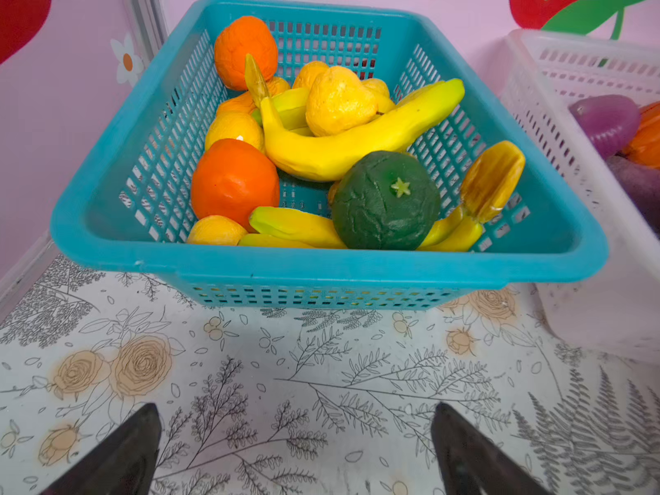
the blue fruit basket at pixel <341, 267> left-right offset from the fingertips (millimeters; positive means right) = 20
fingertip plane to the blue fruit basket at pixel <341, 267> (millimeters) = 39
Hand cam up/down from the tool axis for the blue fruit basket at pixel <341, 267> = up
